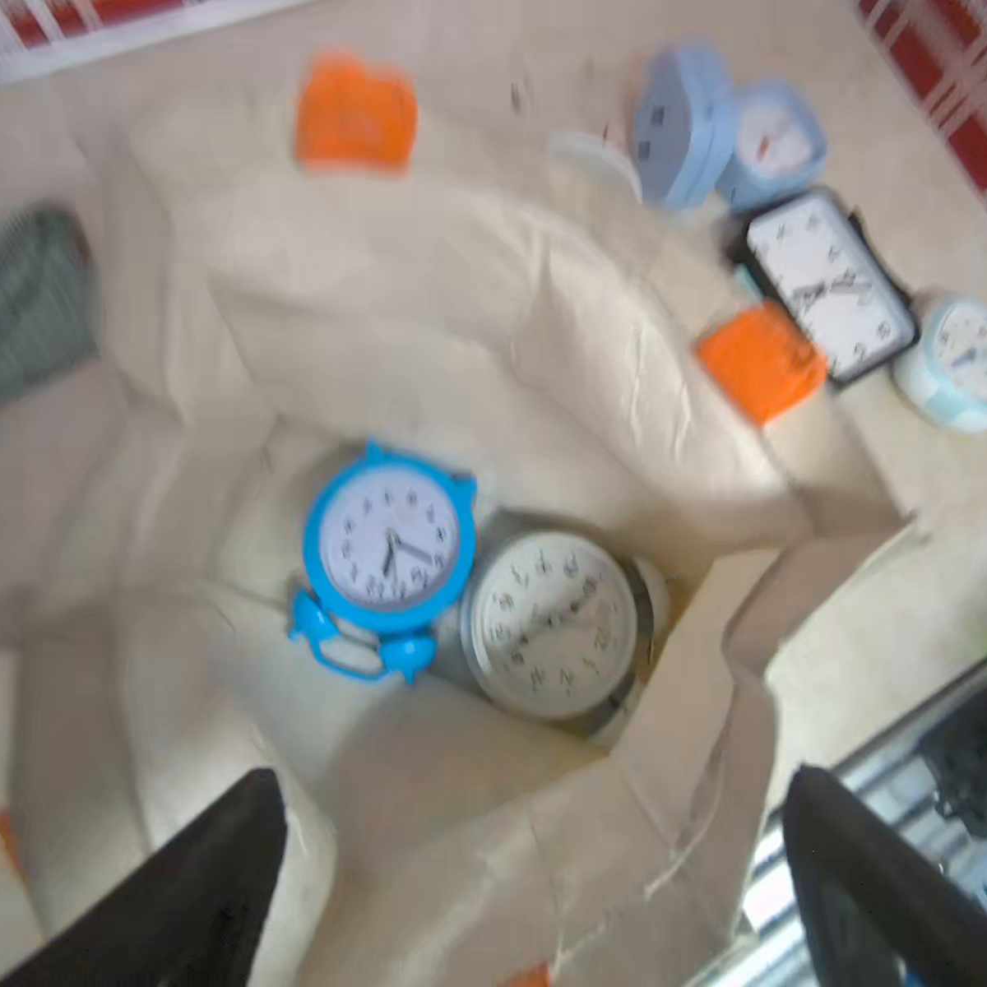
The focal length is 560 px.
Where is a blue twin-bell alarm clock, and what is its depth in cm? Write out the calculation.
Pixel: (388, 532)
Edge pixels: (346, 674), (418, 459)
Span in the image = sqrt((418 - 346)^2 + (674 - 459)^2) = 227 px
Physical span: about 13.9 cm
Distance = focal length * physical span / span in the image = 560 * 13.9 / 227 = 34.3 cm
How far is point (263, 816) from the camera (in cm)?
9.1
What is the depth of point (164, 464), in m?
0.186
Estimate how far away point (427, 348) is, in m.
0.294
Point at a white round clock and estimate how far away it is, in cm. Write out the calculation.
Pixel: (548, 625)
Edge pixels: (467, 593), (634, 656)
Span in the image = sqrt((634 - 467)^2 + (656 - 593)^2) = 178 px
Physical span: about 10.9 cm
Distance = focal length * physical span / span in the image = 560 * 10.9 / 178 = 34.3 cm
